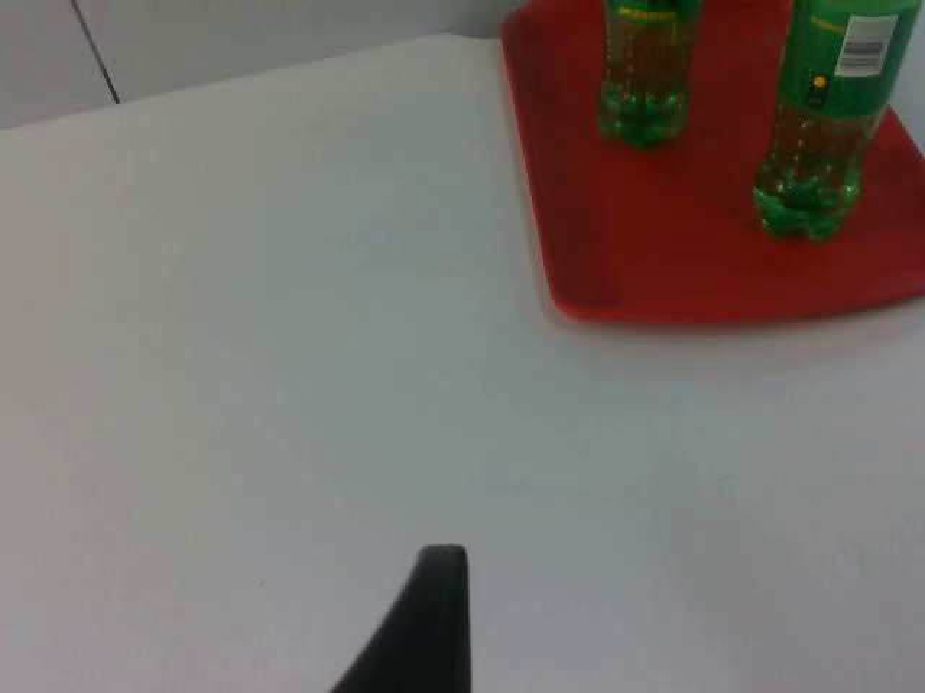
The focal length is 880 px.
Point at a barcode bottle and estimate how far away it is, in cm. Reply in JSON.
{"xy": [823, 130], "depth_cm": 49.9}
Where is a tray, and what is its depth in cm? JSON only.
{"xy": [694, 276], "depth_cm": 54.1}
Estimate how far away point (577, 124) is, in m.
0.648
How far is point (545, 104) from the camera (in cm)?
66.6
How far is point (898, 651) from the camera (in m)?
0.392
